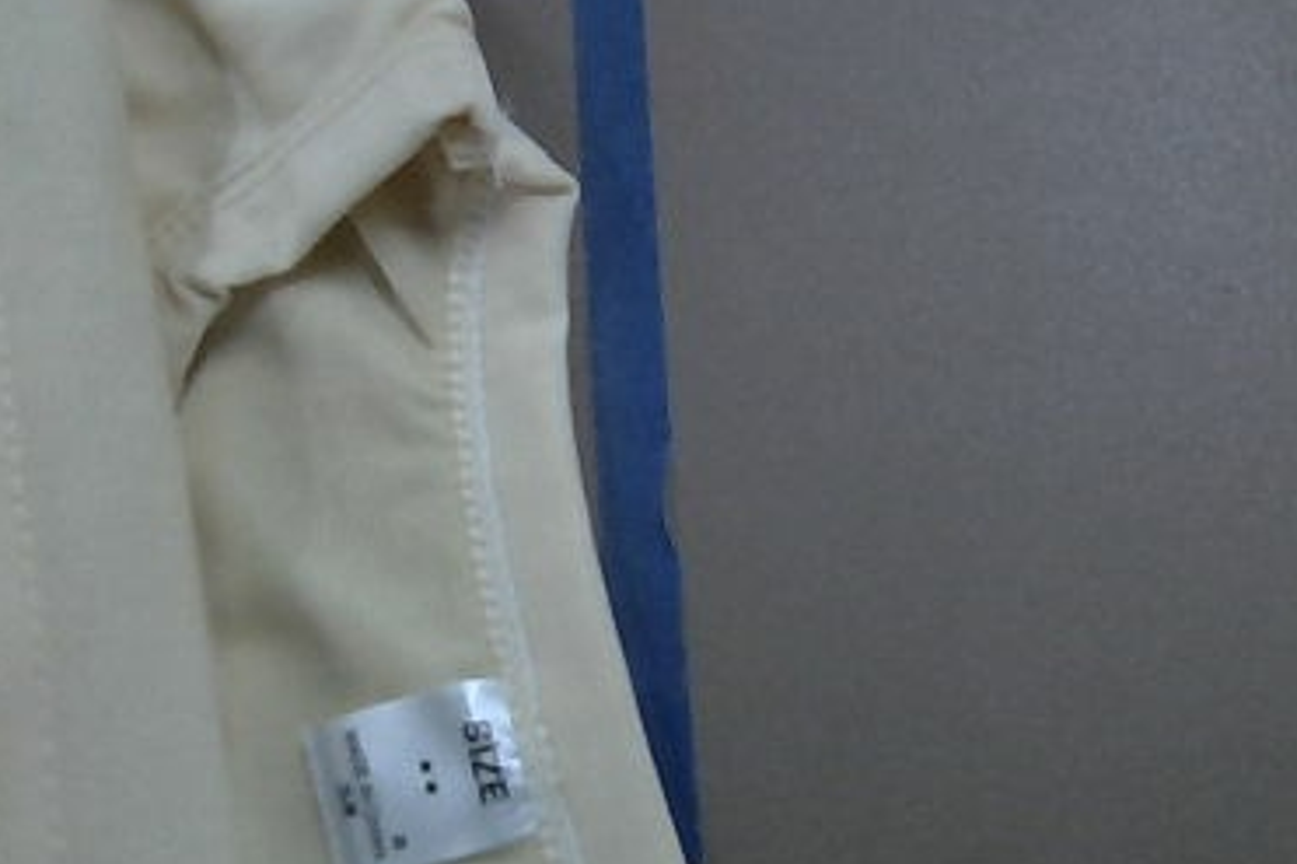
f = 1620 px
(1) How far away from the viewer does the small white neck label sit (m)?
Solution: 0.196
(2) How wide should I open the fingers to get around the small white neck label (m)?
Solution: 0.026
